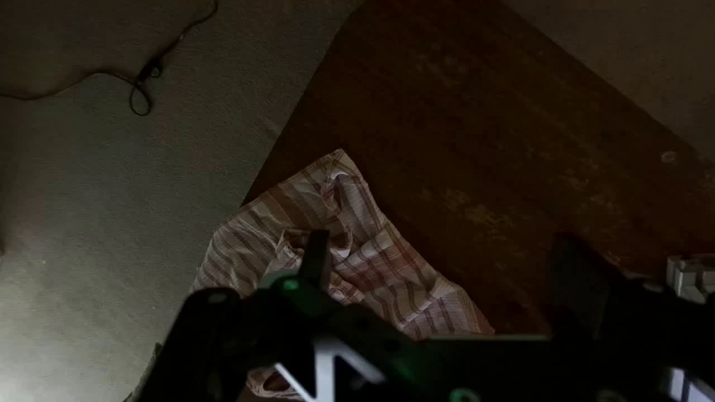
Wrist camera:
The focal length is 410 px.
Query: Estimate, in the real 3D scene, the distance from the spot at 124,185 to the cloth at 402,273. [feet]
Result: 5.1 feet.
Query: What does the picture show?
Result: A dim view past a dark gripper shows a crumpled striped cloth lying partly on a brown surface, with a grey surface and a thin cable beside it.
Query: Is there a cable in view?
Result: Yes, a thin dark cable lies on the grey surface.
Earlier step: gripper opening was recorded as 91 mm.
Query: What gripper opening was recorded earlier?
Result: The recorded gripper opening was 91 mm.
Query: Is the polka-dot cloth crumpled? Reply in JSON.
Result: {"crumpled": true, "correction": "The cloth is striped, not polka-dot."}
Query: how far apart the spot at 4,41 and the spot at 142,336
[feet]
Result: 4.8 feet.
